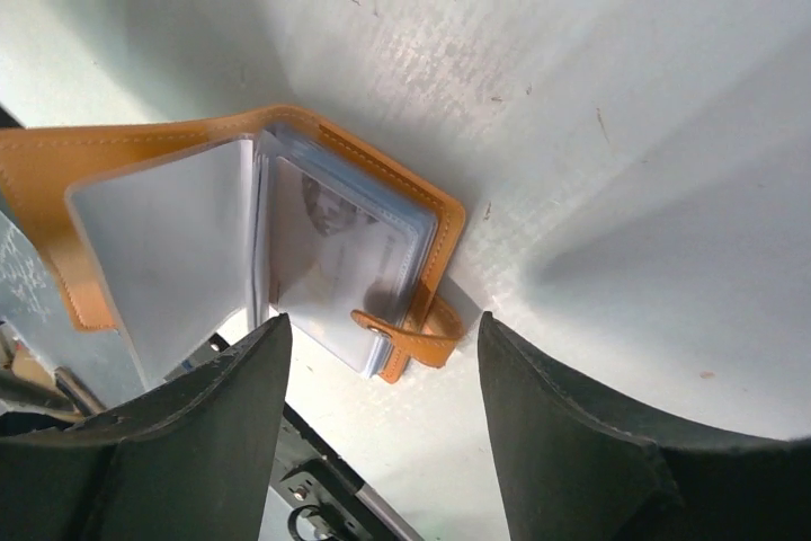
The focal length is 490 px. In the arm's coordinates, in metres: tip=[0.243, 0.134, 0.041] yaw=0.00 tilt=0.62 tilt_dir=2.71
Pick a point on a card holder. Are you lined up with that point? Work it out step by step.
Card holder: pixel (41, 160)
Spot straight below the gripper: (421, 284)
Error right in the picture ≈ -0.090 m
Error up in the picture ≈ 0.047 m
Picture right, in the arm's axes = (cos(yaw), sin(yaw)) = (cos(0.00), sin(0.00)) = (1.000, 0.000)
Picture up, in the arm's axes = (-sin(yaw), cos(yaw)) = (0.000, 1.000)
Move = error right × picture right + error up × picture up = -0.090 × (1.000, 0.000) + 0.047 × (0.000, 1.000) = (-0.090, 0.047) m
Goal = tip + move = (0.243, 0.134) + (-0.090, 0.047) = (0.153, 0.181) m
Distance to move = √((-0.090)² + 0.047²) = 0.102 m
Lined up (within 0.02 m)? 0.102 ≥ 0.02, so no
